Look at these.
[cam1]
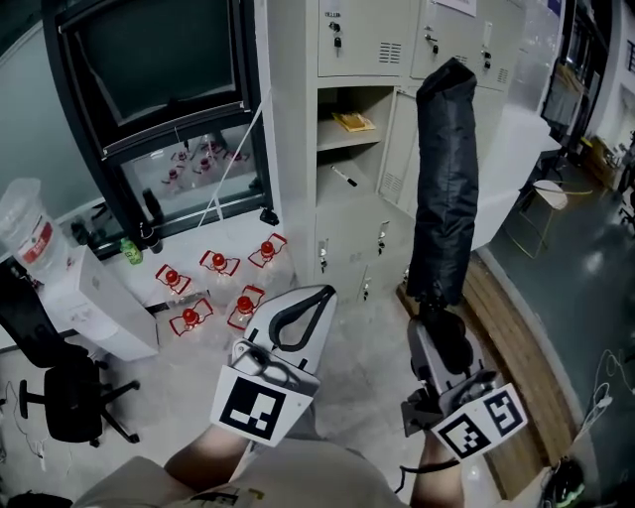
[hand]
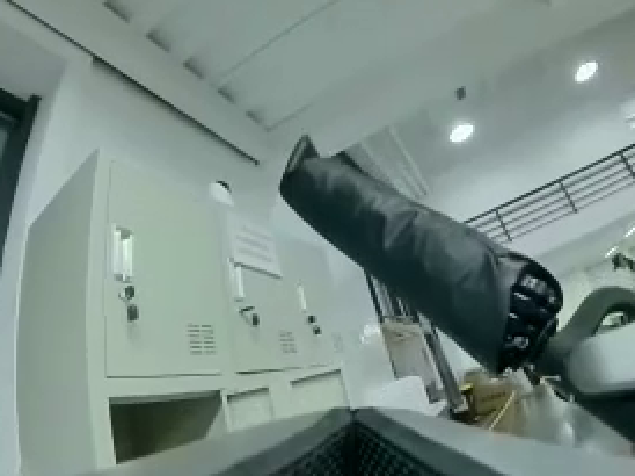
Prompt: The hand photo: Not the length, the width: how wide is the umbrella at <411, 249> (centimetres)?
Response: Close to 5.5 cm.

